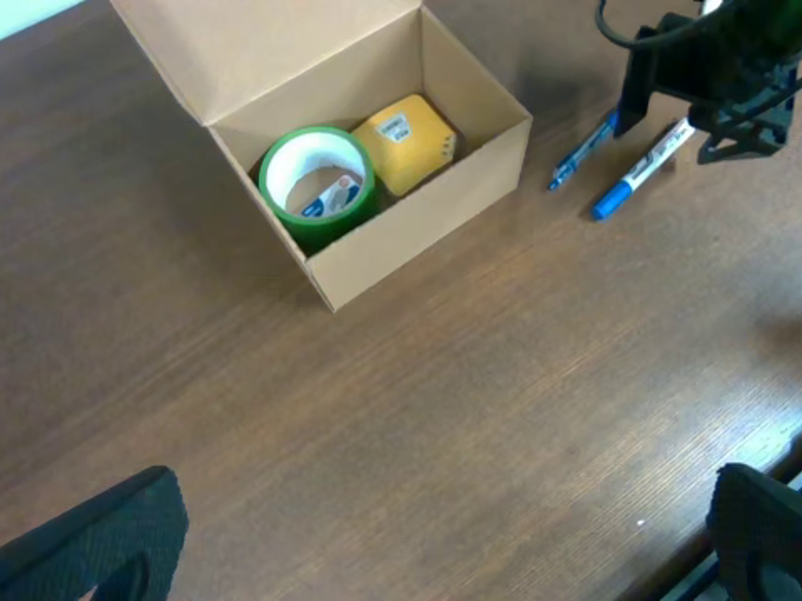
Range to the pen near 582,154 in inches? Approximately 18.9 in.
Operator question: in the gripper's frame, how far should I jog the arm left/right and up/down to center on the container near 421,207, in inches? You'd move 0.9 in to the left and 1.5 in down.
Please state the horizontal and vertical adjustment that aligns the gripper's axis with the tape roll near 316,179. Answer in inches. To center the tape roll near 316,179 on the tool axis, the gripper moves 4.7 in to the left and 1.6 in down.
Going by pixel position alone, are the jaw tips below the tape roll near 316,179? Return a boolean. True.
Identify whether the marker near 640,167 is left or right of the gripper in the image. Right, I think.
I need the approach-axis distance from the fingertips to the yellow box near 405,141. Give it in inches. 16.4 in or so.
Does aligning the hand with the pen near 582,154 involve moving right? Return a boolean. True
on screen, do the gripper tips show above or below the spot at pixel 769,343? In the picture, the gripper tips are below the spot at pixel 769,343.
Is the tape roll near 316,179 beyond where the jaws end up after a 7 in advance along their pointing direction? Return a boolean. True
